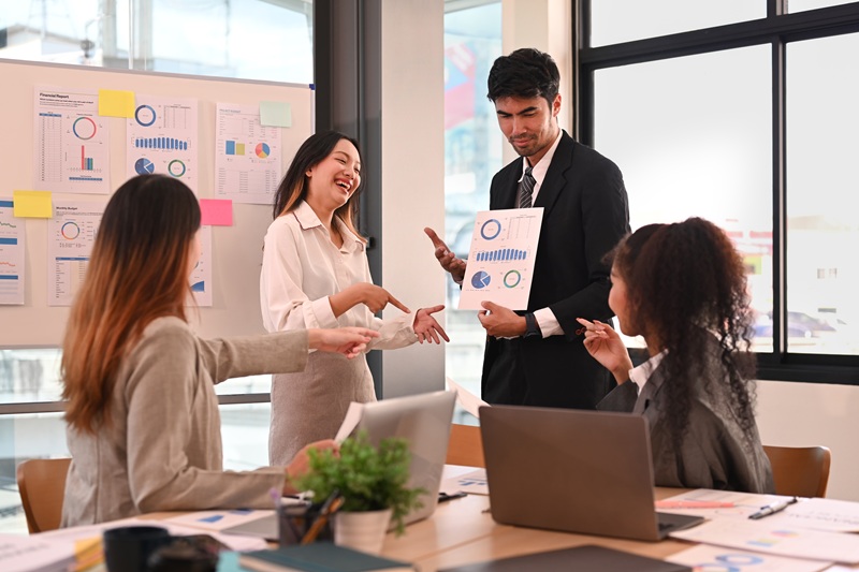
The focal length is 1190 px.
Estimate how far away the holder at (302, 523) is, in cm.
181.4
